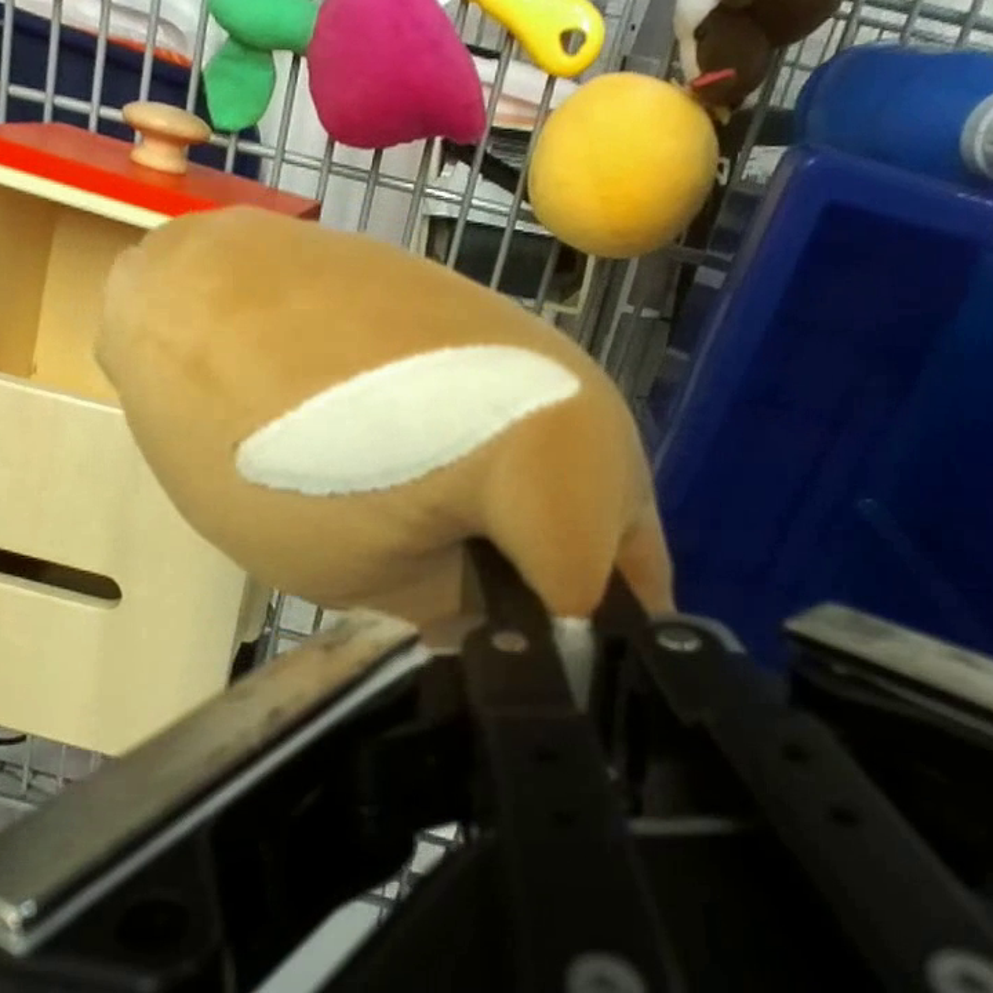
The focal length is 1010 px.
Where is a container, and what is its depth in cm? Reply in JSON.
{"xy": [941, 415], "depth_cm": 40.4}
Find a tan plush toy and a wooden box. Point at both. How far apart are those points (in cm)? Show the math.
Tan plush toy: pixel (377, 422), depth: about 14.9 cm
Wooden box: pixel (58, 615), depth: about 39.0 cm
Difference across the image: about 13.3 cm
Depth difference = 39.0 - 14.9 = 24.1 cm
Distance = sqrt(difference across the image^2 + depth difference^2) = sqrt(13.3^2 + 24.1^2) = 27.5 cm
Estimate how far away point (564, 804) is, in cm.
9.1
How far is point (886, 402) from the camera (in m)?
0.415
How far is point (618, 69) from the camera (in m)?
0.388
